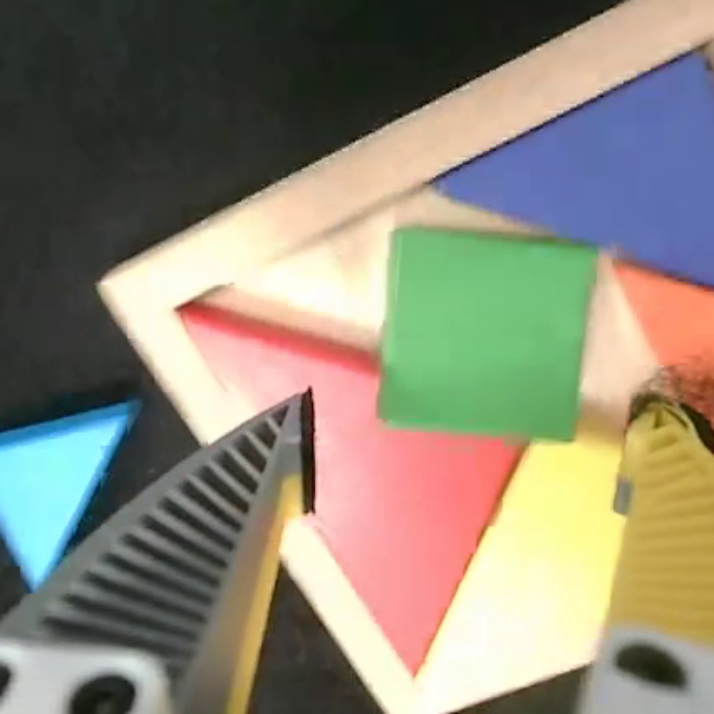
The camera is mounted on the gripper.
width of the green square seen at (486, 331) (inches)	1.4
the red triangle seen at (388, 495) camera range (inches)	5.8
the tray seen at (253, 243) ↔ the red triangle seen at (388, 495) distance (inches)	2.1
